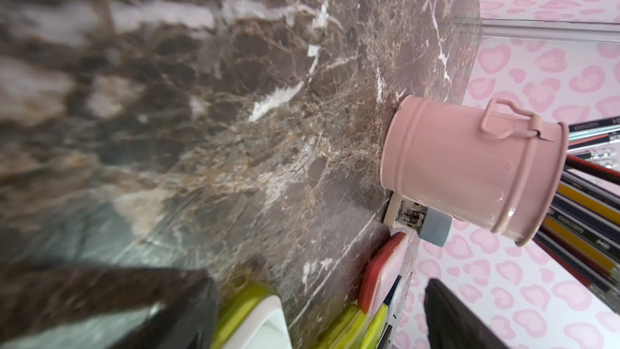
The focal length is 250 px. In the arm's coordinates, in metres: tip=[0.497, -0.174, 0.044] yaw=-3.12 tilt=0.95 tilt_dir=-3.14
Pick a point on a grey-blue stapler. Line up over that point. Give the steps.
Grey-blue stapler: at (432, 227)
Going straight down, the gripper lands at: (256, 247)
Gap right in the picture ≈ 0.184 m
Gap up in the picture ≈ -0.107 m (measured in the arm's xy plane; from this camera angle, the point appears above the landing spot)
Picture right, in the arm's axes = (cos(yaw), sin(yaw)) = (cos(-3.12), sin(-3.12)) = (-1.000, -0.022)
Picture up, in the arm's axes = (-sin(yaw), cos(yaw)) = (0.022, -1.000)
Move = gap right * picture right + gap up * picture up = 0.184 * (-1.000, -0.022) + (-0.107) * (0.022, -1.000) = (-0.186, 0.103) m
Goal = tip + move = (0.497, -0.174) + (-0.186, 0.103) = (0.311, -0.071) m
Length of the move = sqrt((-0.186)^2 + 0.103^2) = 0.213 m
Lined up before the move (within 0.02 m)? 0.213 >= 0.02, so no
